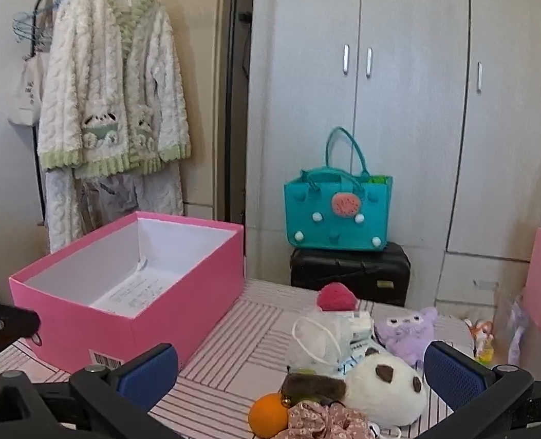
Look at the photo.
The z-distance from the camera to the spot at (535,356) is 93 centimetres.
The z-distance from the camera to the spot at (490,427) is 6 centimetres.
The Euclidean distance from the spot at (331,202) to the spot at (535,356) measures 81 centimetres.
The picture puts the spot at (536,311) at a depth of 87 centimetres.
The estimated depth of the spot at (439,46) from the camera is 103 centimetres.
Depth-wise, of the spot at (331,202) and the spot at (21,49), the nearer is the spot at (331,202).
